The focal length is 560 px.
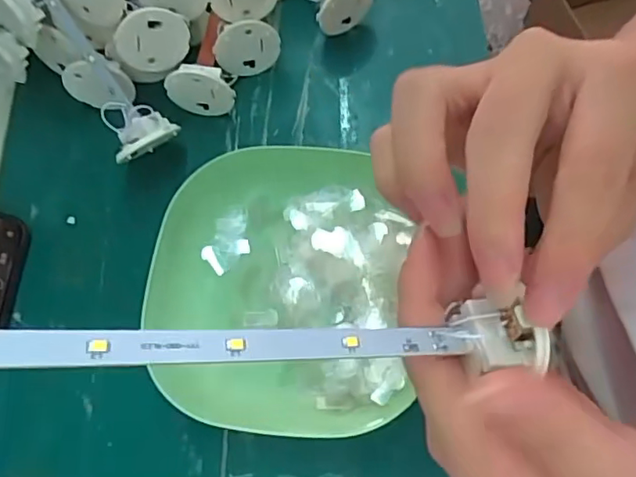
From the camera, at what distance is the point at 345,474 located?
0.265 metres

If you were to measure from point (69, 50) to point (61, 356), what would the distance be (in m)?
0.260

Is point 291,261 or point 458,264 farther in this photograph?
point 291,261

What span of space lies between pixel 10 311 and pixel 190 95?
6.01 inches

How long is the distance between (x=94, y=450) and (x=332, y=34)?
0.273 m

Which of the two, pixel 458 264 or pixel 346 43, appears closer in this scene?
pixel 458 264

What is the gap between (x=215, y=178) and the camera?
0.999ft

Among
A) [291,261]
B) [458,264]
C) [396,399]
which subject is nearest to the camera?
[458,264]

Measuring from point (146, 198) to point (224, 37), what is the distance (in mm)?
103

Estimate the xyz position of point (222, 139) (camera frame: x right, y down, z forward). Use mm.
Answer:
(-57, -60, 342)

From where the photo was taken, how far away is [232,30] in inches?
12.68

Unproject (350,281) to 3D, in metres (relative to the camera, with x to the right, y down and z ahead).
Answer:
(0.017, 0.022, 0.288)

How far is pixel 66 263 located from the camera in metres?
0.320

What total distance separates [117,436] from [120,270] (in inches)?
3.47

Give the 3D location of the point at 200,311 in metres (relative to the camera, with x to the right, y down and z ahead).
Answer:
(-0.060, 0.038, 0.291)

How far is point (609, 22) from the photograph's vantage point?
1.229 metres

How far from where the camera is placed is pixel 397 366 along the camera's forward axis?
0.880 feet

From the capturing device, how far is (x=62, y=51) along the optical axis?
33.9 centimetres

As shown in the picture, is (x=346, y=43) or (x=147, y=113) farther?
(x=346, y=43)

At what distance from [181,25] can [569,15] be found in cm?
116.9

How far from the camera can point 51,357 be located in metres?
0.134

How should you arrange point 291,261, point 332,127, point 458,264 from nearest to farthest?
point 458,264, point 291,261, point 332,127

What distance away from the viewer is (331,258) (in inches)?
11.46
